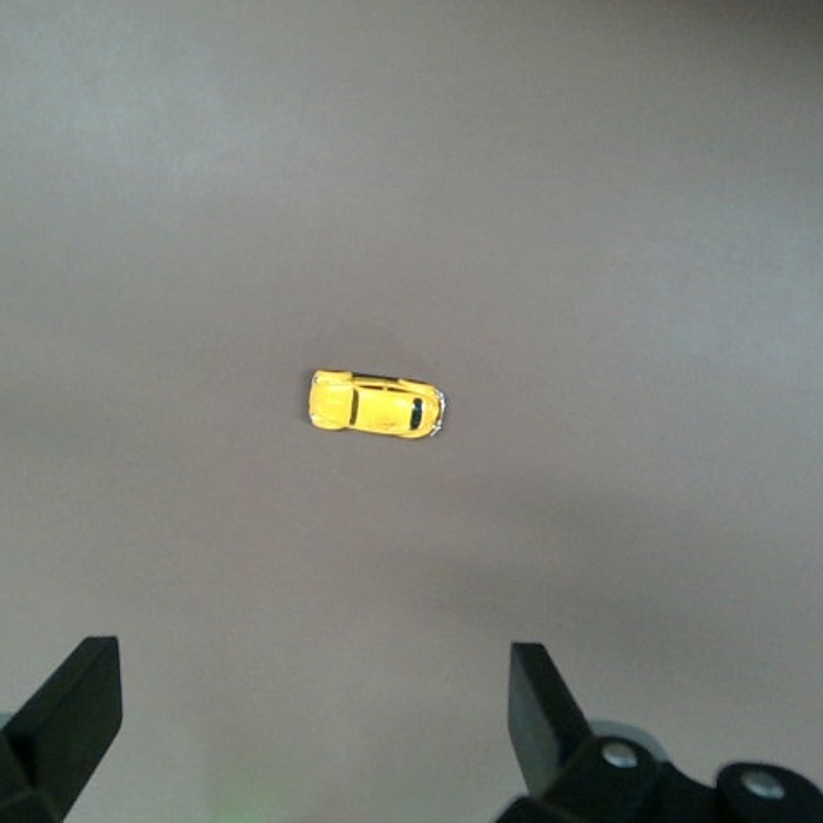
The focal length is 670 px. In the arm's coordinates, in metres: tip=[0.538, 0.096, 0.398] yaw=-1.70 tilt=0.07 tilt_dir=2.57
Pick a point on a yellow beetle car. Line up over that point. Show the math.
Yellow beetle car: at (396, 407)
Going straight down, the gripper lands at: (359, 409)
Gap right in the picture ≈ 0.029 m
Gap up in the picture ≈ 0.001 m
Picture right, in the arm's axes = (cos(yaw), sin(yaw)) = (cos(-1.70), sin(-1.70)) = (-0.129, -0.992)
Picture up, in the arm's axes = (-sin(yaw), cos(yaw)) = (0.992, -0.129)
Move = gap right × picture right + gap up × picture up = 0.029 × (-0.129, -0.992) + 0.001 × (0.992, -0.129) = (-0.003, -0.029) m
New position = tip + move = (0.538, 0.096) + (-0.003, -0.029) = (0.535, 0.067) m
Length of the move = √((-0.003)² + (-0.029)²) = 0.029 m
Lined up already (within 0.02 m)? 0.029 ≥ 0.02, so no
